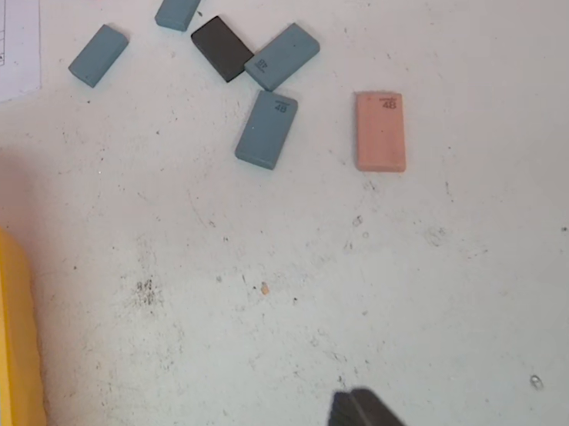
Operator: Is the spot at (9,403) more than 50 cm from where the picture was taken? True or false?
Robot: false
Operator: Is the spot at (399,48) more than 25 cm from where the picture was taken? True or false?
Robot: true
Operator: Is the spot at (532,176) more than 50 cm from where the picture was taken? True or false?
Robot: false
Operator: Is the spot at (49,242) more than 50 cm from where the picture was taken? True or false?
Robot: false
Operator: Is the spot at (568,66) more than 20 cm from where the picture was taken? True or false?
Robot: true
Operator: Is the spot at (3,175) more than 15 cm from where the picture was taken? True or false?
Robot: true
